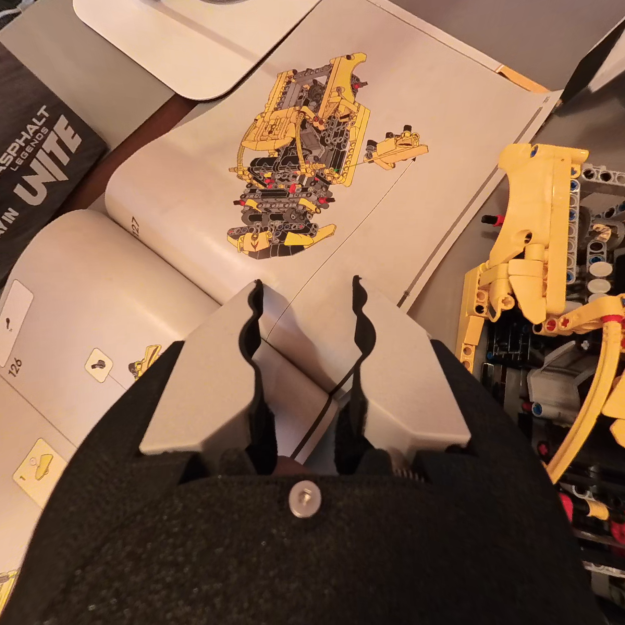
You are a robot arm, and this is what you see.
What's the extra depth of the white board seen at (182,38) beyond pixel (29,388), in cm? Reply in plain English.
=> The additional distance from the camera to the white board seen at (182,38), beyond pixel (29,388), is 5 centimetres.
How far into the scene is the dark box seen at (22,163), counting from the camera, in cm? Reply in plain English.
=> By my estimate, the dark box seen at (22,163) is 16 centimetres from the camera.
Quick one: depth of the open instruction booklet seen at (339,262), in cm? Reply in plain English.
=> Along the camera's viewing axis, the open instruction booklet seen at (339,262) is 17 centimetres out.
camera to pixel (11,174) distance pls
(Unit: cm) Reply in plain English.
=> Seen from the camera, pixel (11,174) lies at a depth of 16 centimetres.
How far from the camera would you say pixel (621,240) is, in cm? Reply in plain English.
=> The depth of pixel (621,240) is 15 centimetres.
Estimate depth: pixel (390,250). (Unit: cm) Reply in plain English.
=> The distance from the camera to pixel (390,250) is 17 centimetres.
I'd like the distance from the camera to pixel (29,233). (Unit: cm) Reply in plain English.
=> The estimated depth of pixel (29,233) from the camera is 18 centimetres.
